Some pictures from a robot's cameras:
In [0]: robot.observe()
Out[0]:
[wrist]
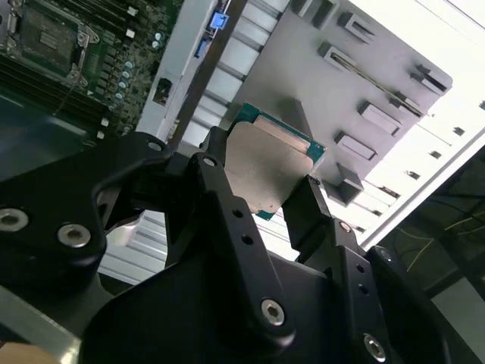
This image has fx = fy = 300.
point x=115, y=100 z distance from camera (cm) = 37
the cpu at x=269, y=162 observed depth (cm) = 14
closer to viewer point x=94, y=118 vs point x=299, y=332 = point x=299, y=332
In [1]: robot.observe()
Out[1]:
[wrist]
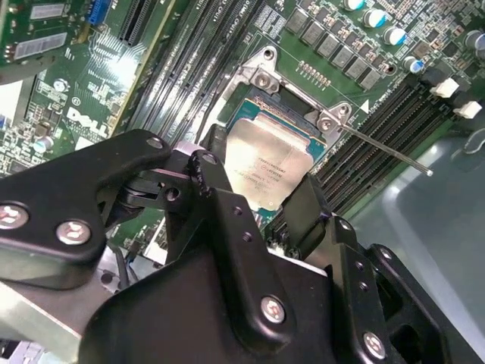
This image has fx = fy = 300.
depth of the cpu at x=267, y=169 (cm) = 15
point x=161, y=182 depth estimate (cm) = 10
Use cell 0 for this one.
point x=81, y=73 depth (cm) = 36
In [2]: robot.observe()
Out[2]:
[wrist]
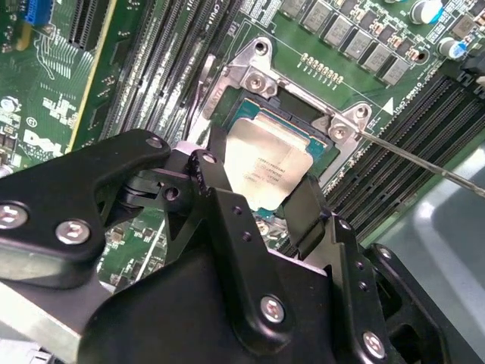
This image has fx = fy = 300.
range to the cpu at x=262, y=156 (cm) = 14
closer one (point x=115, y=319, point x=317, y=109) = point x=115, y=319
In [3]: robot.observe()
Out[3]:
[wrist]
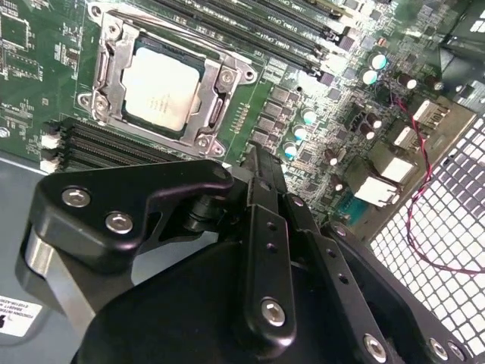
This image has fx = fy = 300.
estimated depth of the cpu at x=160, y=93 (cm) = 19
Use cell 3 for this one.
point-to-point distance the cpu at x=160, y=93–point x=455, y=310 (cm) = 19
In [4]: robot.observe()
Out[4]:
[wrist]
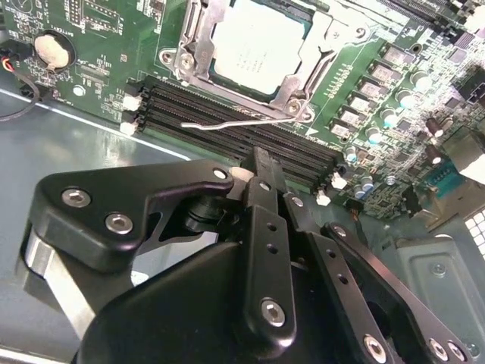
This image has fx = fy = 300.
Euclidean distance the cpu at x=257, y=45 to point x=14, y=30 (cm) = 15
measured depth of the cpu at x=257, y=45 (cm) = 16
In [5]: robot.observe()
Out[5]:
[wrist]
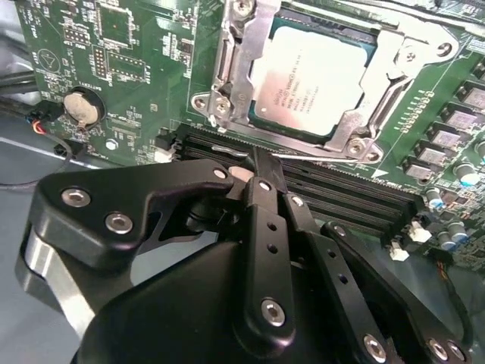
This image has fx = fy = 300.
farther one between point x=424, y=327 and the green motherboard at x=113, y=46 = green motherboard at x=113, y=46
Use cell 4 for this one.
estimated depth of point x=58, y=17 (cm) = 17
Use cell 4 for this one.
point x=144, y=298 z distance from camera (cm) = 6
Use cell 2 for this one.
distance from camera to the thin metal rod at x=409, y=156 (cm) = 15
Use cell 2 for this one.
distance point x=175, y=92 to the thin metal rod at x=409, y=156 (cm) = 12
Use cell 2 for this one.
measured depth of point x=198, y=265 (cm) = 7
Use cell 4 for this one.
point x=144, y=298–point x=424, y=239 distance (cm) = 21
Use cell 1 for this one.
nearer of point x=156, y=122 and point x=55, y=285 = point x=55, y=285
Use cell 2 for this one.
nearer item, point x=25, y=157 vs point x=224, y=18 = point x=224, y=18
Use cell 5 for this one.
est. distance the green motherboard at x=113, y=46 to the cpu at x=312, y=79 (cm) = 10
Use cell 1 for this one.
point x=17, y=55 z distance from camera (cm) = 11
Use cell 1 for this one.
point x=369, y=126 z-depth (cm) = 18
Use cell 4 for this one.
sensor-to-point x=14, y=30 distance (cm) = 18
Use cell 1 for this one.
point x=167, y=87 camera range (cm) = 18
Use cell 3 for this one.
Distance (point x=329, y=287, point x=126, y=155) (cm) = 18
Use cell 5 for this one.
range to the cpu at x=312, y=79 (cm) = 13
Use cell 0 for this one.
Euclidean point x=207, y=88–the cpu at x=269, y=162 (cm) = 27
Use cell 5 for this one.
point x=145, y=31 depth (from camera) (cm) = 14
